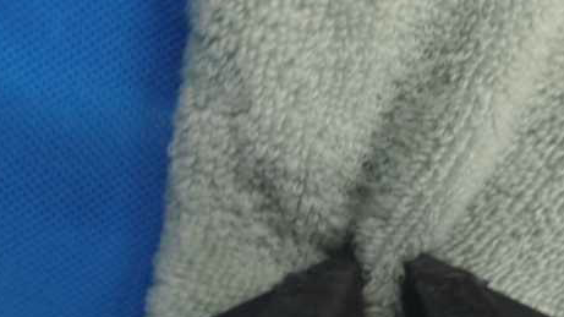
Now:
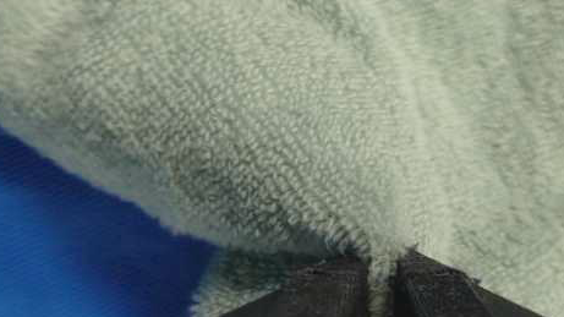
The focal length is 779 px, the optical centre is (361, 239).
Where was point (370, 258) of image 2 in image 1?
moved
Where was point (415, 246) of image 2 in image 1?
moved
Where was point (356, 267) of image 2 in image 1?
on the gripper
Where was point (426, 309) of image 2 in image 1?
on the gripper
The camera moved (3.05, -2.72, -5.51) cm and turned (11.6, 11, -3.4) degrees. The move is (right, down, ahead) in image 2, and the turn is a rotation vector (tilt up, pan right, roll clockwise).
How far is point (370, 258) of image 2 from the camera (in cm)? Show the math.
In image 1: it moved, so can't triangulate
Depth by eye ≈ 14.9 cm
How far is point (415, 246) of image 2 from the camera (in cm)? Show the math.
In image 1: it moved, so can't triangulate
Depth by eye ≈ 15.8 cm
